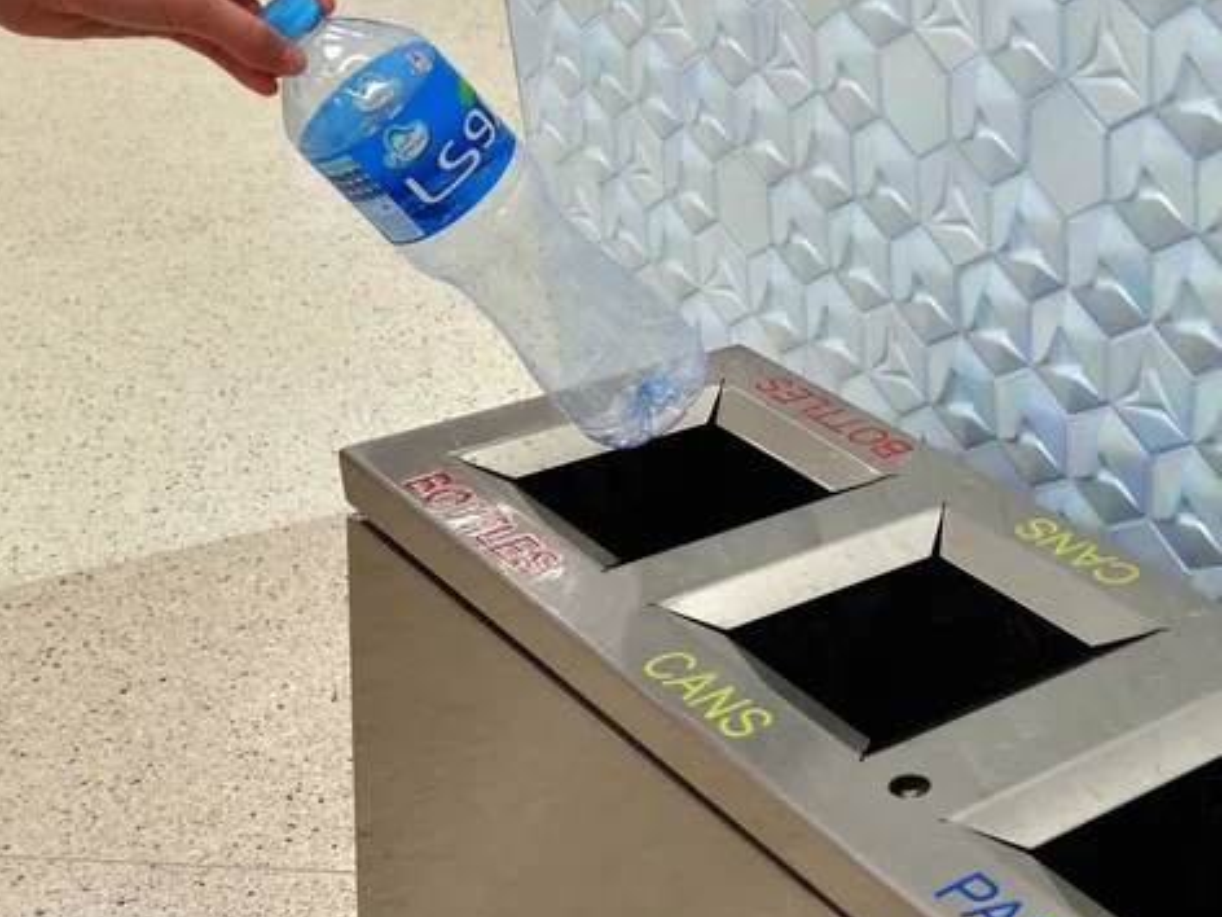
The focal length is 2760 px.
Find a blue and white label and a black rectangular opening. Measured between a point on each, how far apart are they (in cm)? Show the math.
Blue and white label: at (410, 143), depth ≈ 89.3 cm
Black rectangular opening: at (910, 648), depth ≈ 89.0 cm
Gap across the image ≈ 22.9 cm
Depth gap = 89.3 - 89.0 = 0.3 cm
Total distance = √(gap across the image² + depth gap²) = √(22.9² + 0.3²) = 22.9 cm
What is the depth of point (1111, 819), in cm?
77.7
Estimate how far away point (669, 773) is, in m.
0.812
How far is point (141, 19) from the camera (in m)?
0.952
